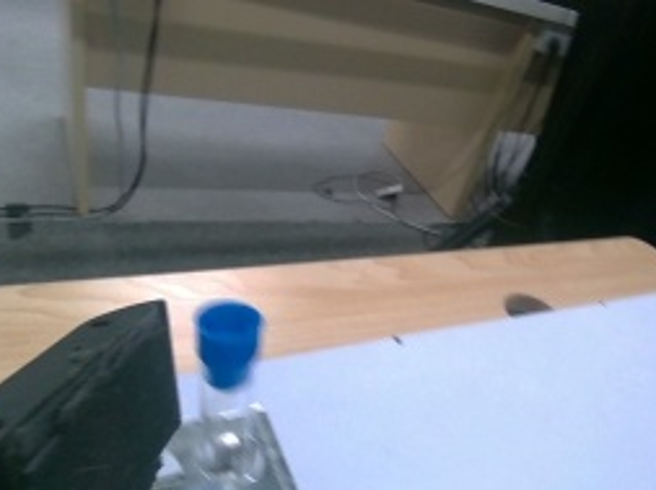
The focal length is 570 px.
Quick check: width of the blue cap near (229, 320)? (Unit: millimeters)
approximately 15 millimeters
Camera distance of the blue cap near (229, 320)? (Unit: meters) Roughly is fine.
approximately 0.14 meters
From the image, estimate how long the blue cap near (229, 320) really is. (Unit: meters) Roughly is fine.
approximately 0.02 meters
